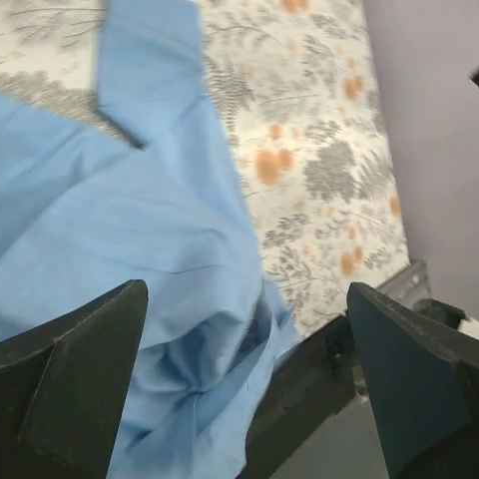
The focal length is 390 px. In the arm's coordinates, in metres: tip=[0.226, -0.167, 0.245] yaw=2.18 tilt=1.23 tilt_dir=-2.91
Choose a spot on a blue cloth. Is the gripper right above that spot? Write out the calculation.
Blue cloth: at (59, 212)
Spot straight below the gripper: (42, 302)
Error right in the image ≈ -0.017 m (as if seen from straight overhead; perspective puts the point's pixel right of the landing spot)
Error up in the image ≈ 0.057 m
Image right, in the arm's axes = (cos(yaw), sin(yaw)) = (cos(2.18), sin(2.18)) = (-0.572, 0.820)
Image up, in the arm's axes = (-sin(yaw), cos(yaw)) = (-0.820, -0.572)
Move = error right × image right + error up × image up = -0.017 × (-0.572, 0.820) + 0.057 × (-0.820, -0.572) = (-0.037, -0.047) m
New position = tip + move = (0.226, -0.167) + (-0.037, -0.047) = (0.189, -0.214) m
Length of the move = √((-0.037)² + (-0.047)²) = 0.060 m
Lined up (within 0.02 m)? 0.060 ≥ 0.02, so no
